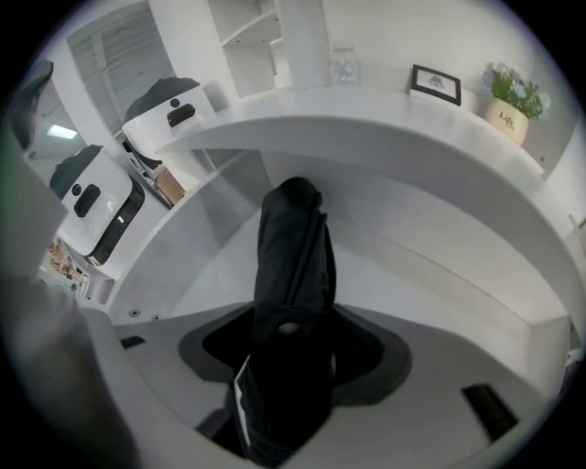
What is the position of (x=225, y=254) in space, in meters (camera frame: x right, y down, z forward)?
(-0.092, 0.025, 0.170)

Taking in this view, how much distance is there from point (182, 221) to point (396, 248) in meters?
0.240

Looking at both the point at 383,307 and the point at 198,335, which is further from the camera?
the point at 383,307

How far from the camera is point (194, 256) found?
0.147 metres

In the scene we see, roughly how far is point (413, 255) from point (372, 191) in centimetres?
9.3

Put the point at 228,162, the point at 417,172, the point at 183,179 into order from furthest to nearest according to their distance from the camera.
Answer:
the point at 183,179
the point at 228,162
the point at 417,172

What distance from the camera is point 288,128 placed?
4.5 cm

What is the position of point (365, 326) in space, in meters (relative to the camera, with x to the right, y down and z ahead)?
(0.040, 0.052, 0.066)

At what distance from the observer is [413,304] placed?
10.9cm

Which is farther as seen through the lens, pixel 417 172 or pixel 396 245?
pixel 396 245

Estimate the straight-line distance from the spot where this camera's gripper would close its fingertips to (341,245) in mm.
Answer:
89

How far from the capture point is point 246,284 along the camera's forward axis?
0.479 feet

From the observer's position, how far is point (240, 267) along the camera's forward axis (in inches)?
6.19

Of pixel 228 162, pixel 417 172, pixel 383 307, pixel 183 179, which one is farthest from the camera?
pixel 183 179

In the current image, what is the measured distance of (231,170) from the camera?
0.142 m

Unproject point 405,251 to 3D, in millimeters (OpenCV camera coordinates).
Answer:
(129, 19, 137)

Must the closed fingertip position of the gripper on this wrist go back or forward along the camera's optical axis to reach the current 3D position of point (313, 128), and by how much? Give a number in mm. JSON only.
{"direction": "back", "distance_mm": 66}

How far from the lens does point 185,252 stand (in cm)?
13.5

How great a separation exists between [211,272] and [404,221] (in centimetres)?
23.1

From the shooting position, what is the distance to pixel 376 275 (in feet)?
0.432

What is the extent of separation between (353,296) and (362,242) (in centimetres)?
6.3

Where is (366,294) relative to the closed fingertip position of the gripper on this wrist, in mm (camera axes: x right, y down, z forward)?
(79, 7, 18)

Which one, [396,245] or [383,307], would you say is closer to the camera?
[383,307]

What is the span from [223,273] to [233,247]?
36 millimetres

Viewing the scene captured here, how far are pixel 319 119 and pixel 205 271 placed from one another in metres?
0.197

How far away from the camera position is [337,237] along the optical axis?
16.1cm

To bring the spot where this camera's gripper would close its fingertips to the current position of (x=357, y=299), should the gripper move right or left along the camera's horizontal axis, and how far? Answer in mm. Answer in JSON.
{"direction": "right", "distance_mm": 69}
